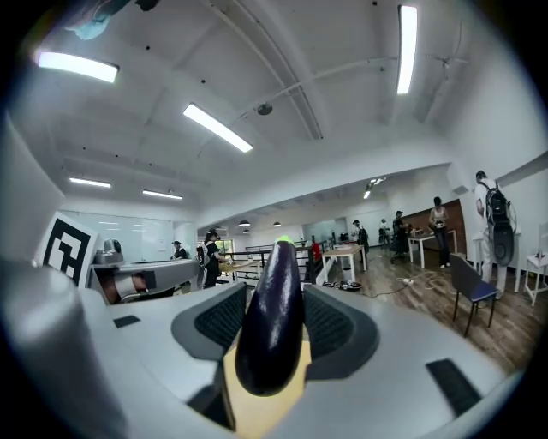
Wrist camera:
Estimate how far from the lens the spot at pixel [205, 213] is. 477.9 centimeters
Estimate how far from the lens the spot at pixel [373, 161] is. 212.7 centimeters
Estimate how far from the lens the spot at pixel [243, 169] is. 389.4 centimeters
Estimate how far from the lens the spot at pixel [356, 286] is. 219.0 centimeters
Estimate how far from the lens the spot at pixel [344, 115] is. 206.6 centimeters
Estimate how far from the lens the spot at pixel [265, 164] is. 347.0 centimeters
